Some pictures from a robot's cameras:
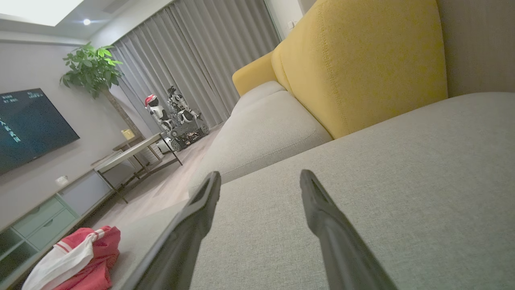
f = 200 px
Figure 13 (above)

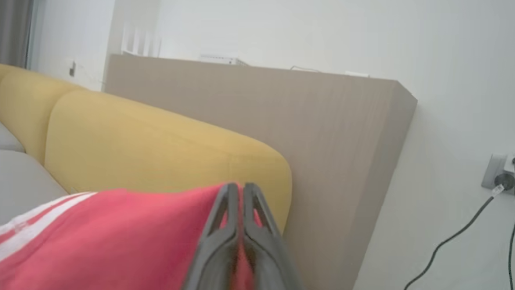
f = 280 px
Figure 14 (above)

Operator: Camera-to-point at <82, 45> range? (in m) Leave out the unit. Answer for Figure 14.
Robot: 1.79
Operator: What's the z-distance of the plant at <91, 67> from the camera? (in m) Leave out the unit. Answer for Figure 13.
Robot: 2.69
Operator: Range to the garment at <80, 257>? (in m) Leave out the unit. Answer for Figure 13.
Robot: 0.35
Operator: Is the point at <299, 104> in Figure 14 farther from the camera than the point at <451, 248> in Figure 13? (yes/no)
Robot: Yes
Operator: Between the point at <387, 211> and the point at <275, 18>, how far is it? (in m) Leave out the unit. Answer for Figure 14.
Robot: 0.87
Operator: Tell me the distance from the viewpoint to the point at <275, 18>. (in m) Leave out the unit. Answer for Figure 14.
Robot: 1.22
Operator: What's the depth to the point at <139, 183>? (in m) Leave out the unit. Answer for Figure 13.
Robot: 2.67
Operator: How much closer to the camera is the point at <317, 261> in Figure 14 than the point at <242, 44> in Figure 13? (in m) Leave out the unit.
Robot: 2.62
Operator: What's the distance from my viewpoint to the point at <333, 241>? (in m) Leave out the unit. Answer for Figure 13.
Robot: 0.07
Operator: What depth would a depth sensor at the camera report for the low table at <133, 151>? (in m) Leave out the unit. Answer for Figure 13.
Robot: 2.02
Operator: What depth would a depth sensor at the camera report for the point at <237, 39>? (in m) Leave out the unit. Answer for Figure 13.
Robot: 3.33
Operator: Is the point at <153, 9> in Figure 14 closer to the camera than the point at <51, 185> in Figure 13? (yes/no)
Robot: Yes
